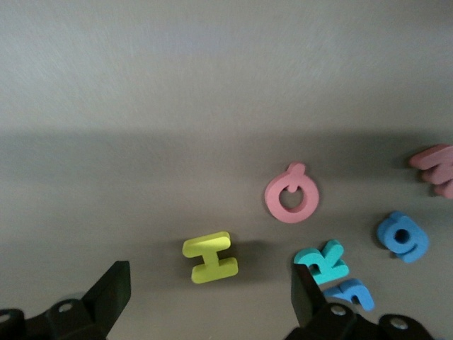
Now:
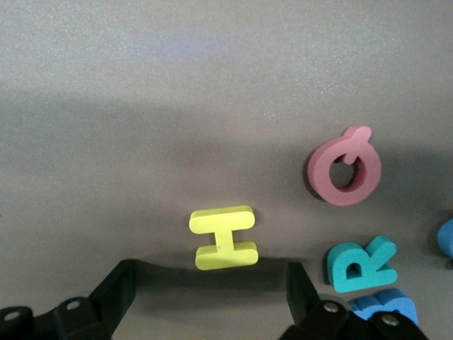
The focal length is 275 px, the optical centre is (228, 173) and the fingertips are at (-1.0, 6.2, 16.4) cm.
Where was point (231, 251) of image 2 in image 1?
[217, 267]
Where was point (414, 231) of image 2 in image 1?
[358, 232]
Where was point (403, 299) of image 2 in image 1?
[358, 286]
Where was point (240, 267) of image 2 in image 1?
[226, 278]
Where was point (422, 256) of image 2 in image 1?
[368, 251]
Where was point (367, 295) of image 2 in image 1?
[331, 286]
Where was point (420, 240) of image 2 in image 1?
[364, 238]
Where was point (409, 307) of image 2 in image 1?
[364, 292]
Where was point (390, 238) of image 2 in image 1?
[339, 240]
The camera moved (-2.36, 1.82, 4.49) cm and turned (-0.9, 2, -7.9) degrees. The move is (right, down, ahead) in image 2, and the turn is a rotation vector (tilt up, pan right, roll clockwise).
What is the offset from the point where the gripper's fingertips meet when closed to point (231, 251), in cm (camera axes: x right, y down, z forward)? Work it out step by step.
Same point in image 1: (217, 267)
Lens distortion: small
With the camera's turn undone = (217, 267) rotated by (0.9, -2, 7.9) degrees = (195, 259)
Shift in x = 195 - 231 = -36 px
Pixels from centre = 195 - 228 = -33 px
Depth = (focal length * move right - pixels from centre * move ahead) / shift = (275 * (-2.36) - (-33) * 4.49) / (-36) = (-649 - (-148.17)) / (-36) = -500.83 / (-36) = 13.9 cm
Right of the camera = (x - centre x) * depth / focal length = (231 - 228) * 13.9 / 275 = 0.2 cm
Down from the camera = (y - centre y) * depth / focal length = (251 - 173) * 13.9 / 275 = 3.9 cm
From the fingertips = (right, down, depth) - fingertips = (0.2, 3.9, 13.9) - (-1.0, 6.2, 16.4) = (1.2, -2.3, -2.5) cm
Between the fingers? no
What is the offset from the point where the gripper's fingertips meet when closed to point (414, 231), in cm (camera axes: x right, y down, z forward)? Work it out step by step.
Same point in image 1: (358, 232)
Lens distortion: small
With the camera's turn undone = (358, 232) rotated by (0.9, -2, 7.9) degrees = (337, 243)
Shift in x = 337 - 414 = -77 px
Pixels from centre = 337 - 228 = 109 px
Depth = (focal length * move right - pixels from centre * move ahead) / shift = (275 * (-2.36) - 109 * 4.49) / (-77) = (-649 - 489.41) / (-77) = -1138.41 / (-77) = 14.8 cm
Right of the camera = (x - centre x) * depth / focal length = (414 - 228) * 14.8 / 275 = 10.0 cm
Down from the camera = (y - centre y) * depth / focal length = (231 - 173) * 14.8 / 275 = 3.1 cm
From the fingertips = (right, down, depth) - fingertips = (10.0, 3.1, 14.8) - (-1.0, 6.2, 16.4) = (11.0, -3.1, -1.6) cm
Between the fingers? no
